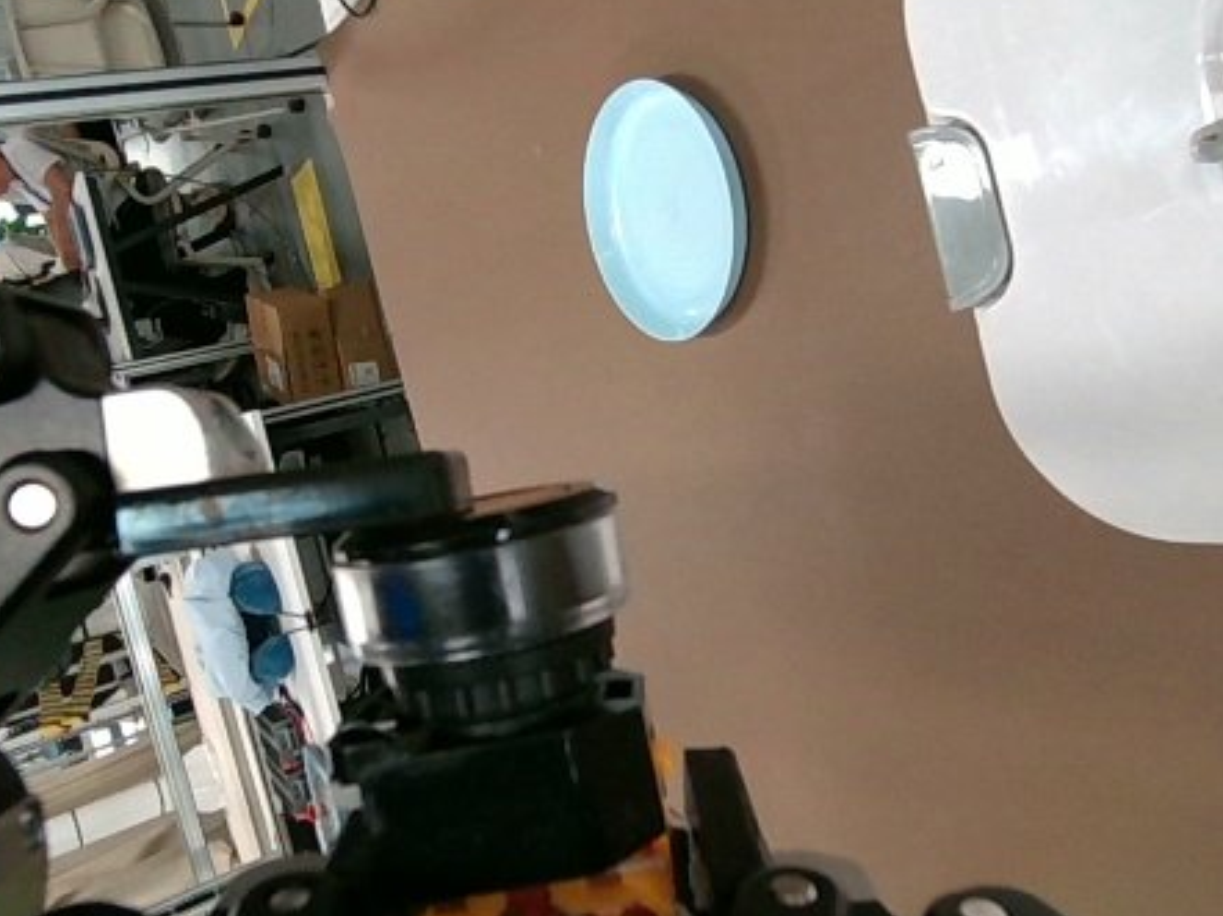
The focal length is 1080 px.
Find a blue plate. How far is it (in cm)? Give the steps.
Location: (665, 206)
Opposite edges: (665, 84), (665, 339)
Size in pixels = 339 − 84 = 255 px
Actual size ≈ 18.2 cm
Distance = focal length × actual size ÷ size in pixels = 1080 × 18.2 ÷ 255 = 77.1 cm
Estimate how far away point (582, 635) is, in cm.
12.2
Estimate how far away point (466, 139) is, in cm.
103.2
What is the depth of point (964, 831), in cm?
66.7
